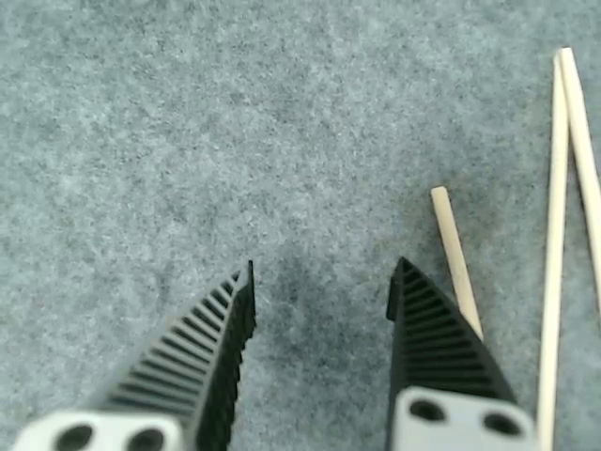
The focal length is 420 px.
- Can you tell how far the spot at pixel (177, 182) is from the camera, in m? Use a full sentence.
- From the lens, the spot at pixel (177, 182) is about 0.15m away.
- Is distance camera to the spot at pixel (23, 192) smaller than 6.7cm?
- no
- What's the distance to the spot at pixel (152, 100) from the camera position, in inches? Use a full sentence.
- The depth of the spot at pixel (152, 100) is 6in.
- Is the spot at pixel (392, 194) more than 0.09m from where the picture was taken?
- yes
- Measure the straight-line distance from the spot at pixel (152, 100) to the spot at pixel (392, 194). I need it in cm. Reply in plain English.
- Straight-line distance, the spot at pixel (152, 100) to the spot at pixel (392, 194): 10cm.
